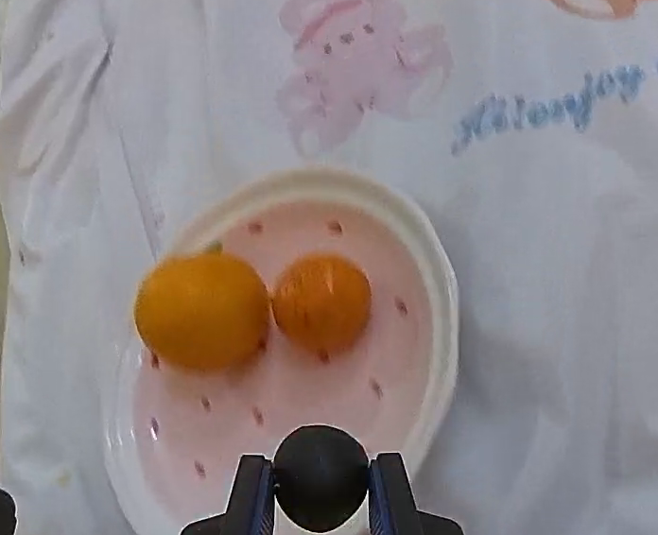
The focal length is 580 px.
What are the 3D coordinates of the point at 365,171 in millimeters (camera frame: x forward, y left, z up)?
(288, -18, 48)

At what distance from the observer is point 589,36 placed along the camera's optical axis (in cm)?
24.4

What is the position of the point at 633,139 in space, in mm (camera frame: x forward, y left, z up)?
(215, -126, 56)

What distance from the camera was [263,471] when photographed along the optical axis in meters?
0.115

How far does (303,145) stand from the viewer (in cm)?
32.3

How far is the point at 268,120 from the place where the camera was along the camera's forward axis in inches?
13.60

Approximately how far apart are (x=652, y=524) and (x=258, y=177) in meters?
0.264

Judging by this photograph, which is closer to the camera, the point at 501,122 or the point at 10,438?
the point at 501,122

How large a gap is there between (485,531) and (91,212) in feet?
1.071

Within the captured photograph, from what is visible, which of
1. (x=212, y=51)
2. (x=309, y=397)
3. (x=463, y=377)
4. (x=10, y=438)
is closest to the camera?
(x=463, y=377)

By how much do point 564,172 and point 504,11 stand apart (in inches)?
4.21

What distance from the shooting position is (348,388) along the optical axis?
25.5 centimetres

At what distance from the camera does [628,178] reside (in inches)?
8.32

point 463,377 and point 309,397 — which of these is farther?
point 309,397

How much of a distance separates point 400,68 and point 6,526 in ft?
0.988

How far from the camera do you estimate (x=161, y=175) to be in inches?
14.86

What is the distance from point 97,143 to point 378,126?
23.7 centimetres

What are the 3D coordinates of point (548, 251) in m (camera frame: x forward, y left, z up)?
(0.217, -0.086, 0.007)

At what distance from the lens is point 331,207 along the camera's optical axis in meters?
0.285

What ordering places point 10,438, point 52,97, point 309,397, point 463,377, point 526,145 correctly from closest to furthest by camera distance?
point 463,377 < point 526,145 < point 309,397 < point 10,438 < point 52,97

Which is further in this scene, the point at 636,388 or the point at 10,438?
the point at 10,438

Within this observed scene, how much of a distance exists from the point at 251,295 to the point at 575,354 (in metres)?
0.146

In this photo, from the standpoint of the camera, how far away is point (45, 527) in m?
0.297
